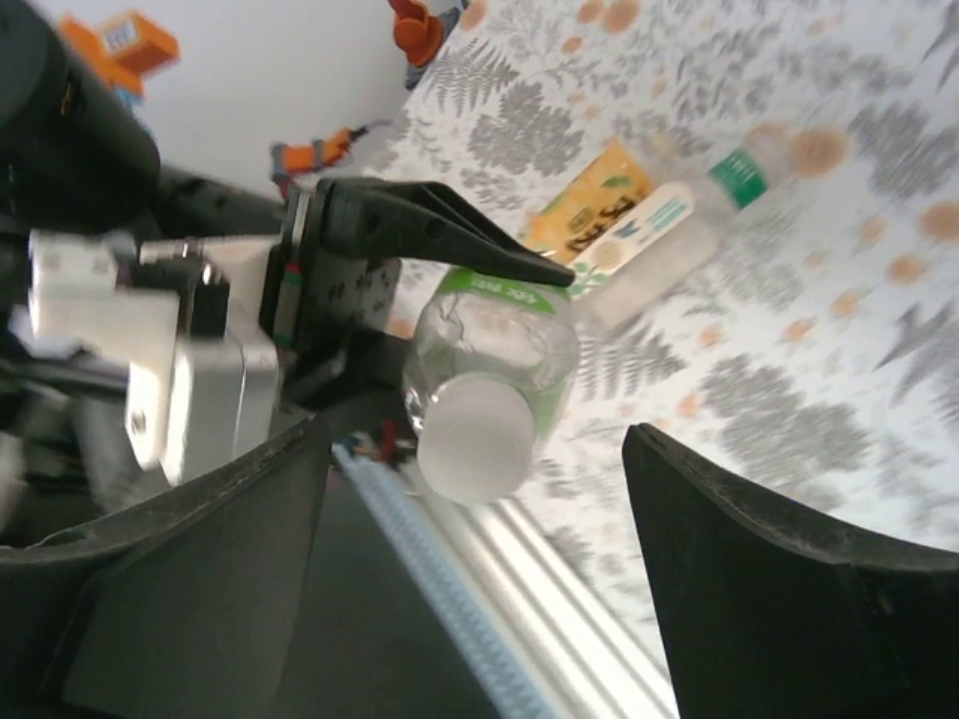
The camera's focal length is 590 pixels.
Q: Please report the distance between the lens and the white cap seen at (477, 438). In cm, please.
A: 16.1 centimeters.
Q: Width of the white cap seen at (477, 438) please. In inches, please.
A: 1.2 inches.
